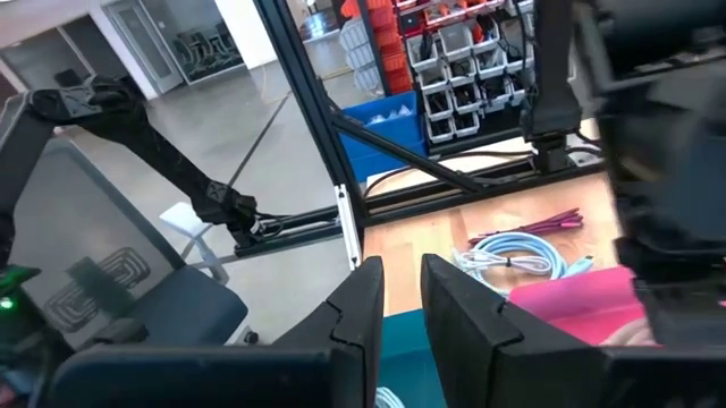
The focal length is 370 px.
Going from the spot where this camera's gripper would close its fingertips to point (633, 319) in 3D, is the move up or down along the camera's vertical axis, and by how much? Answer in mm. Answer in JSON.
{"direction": "down", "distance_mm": 111}

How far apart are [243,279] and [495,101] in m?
1.846

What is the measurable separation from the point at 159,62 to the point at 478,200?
6.218 metres

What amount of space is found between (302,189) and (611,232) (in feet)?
7.889

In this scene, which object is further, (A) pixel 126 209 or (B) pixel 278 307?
(B) pixel 278 307

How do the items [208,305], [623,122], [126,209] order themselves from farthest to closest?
[126,209], [208,305], [623,122]

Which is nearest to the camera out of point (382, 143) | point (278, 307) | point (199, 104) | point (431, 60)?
point (382, 143)

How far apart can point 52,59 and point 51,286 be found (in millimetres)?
5550

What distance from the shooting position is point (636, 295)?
9.41 inches

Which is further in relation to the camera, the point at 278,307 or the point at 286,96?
the point at 286,96

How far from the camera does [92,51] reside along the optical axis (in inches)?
204.79

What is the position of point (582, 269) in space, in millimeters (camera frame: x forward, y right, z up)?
(469, 280, -81)

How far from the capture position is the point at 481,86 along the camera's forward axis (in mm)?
2189

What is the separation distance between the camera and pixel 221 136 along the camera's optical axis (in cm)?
454.2

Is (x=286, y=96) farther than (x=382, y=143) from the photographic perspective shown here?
Yes

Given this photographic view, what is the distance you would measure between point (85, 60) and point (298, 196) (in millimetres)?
4704

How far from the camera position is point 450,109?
2278 mm

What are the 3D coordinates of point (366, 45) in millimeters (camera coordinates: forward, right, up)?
(2606, 15, 1142)

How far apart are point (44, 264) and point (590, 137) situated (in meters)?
1.541

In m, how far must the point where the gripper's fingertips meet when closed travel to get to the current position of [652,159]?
0.165

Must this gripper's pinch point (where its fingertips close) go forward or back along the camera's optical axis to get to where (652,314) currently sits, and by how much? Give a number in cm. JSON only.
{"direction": "forward", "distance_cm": 11.5}

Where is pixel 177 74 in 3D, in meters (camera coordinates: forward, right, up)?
(5.635, -2.895, 2.044)

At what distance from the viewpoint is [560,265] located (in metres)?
0.490

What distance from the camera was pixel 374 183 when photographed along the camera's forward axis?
832 millimetres

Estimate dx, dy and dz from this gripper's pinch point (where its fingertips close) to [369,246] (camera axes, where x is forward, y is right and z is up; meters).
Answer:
(0.572, -0.002, -0.056)

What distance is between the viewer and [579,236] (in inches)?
21.22

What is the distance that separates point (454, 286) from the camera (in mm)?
81
